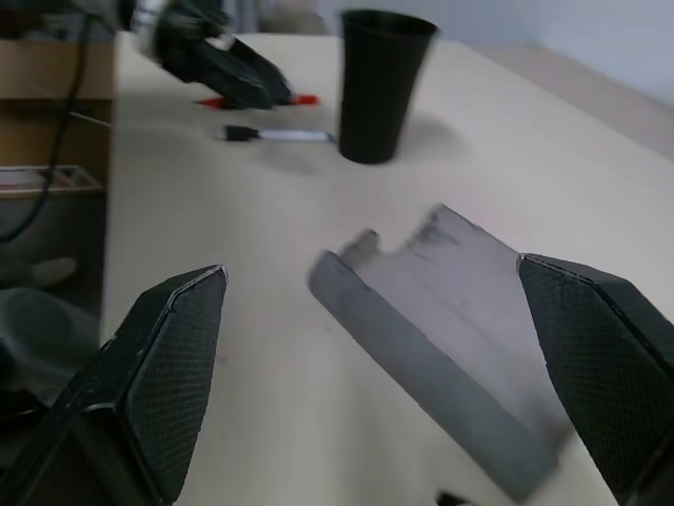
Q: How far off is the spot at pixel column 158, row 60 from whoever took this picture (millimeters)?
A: 313 millimeters.
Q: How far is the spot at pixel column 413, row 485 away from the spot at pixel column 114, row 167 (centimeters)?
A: 30.8 centimeters.
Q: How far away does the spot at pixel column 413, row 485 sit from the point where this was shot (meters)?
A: 0.177 meters.
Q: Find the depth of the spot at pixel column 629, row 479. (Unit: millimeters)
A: 64 millimeters.
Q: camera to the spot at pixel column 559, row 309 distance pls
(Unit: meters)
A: 0.083 meters.
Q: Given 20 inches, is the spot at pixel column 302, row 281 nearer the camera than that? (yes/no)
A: Yes.
